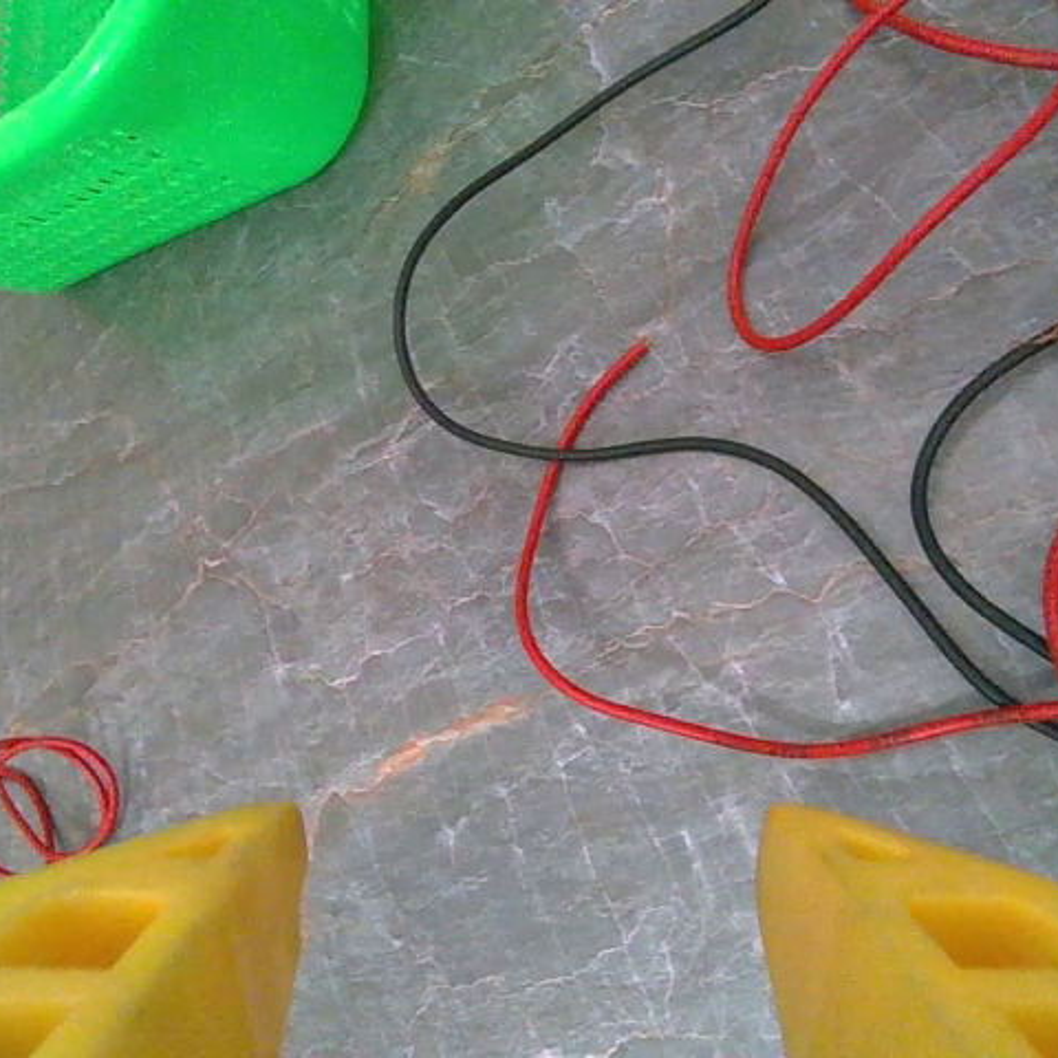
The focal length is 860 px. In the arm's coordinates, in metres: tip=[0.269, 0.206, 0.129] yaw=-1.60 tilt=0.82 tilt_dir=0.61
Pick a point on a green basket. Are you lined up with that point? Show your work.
Green basket: at (148, 133)
Where the gripper would land, going straight down: (801, 760)
Offset right in the image ≈ -0.145 m
Offset up in the image ≈ 0.160 m
Image right, in the arm's axes = (cos(yaw), sin(yaw)) = (cos(-1.60), sin(-1.60)) = (-0.029, -1.000)
Image up, in the arm's axes = (-sin(yaw), cos(yaw)) = (1.000, -0.029)
Move = offset right * image right + offset up * image up = -0.145 * (-0.029, -1.000) + 0.160 * (1.000, -0.029) = (0.164, 0.140) m
Goal = tip + move = (0.269, 0.206) + (0.164, 0.140) = (0.433, 0.346) m
Distance to move = sqrt(0.164^2 + 0.140^2) = 0.216 m
Lined up (within 0.02 m)? 0.216 >= 0.02, so no
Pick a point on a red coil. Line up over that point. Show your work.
Red coil: at (9, 799)
Where the gripper would land, going straight down: (801, 760)
Offset right in the image ≈ -0.296 m
Offset up in the image ≈ -0.030 m
Image right, in the arm's axes = (cos(yaw), sin(yaw)) = (cos(-1.60), sin(-1.60)) = (-0.029, -1.000)
Image up, in the arm's axes = (-sin(yaw), cos(yaw)) = (1.000, -0.029)
Move = offset right * image right + offset up * image up = -0.296 * (-0.029, -1.000) + (-0.030) * (1.000, -0.029) = (-0.021, 0.297) m
Goal = tip + move = (0.269, 0.206) + (-0.021, 0.297) = (0.248, 0.503) m
Distance to move = sqrt((-0.021)^2 + 0.297^2) = 0.298 m
Lined up already (within 0.02 m)? 0.298 >= 0.02, so no
